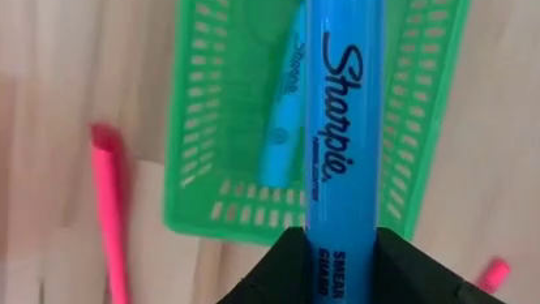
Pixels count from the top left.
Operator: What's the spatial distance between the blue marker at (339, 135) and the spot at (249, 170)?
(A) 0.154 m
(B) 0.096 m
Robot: (A)
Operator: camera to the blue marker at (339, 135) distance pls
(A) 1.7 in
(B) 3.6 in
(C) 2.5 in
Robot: (B)
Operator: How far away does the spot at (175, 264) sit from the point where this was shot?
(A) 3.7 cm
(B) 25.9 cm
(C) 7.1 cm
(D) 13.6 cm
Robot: (B)
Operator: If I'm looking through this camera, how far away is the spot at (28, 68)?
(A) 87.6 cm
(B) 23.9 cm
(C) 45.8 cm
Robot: (B)
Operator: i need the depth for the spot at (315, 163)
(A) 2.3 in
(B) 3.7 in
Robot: (B)
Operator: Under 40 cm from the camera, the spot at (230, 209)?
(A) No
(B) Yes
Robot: (B)
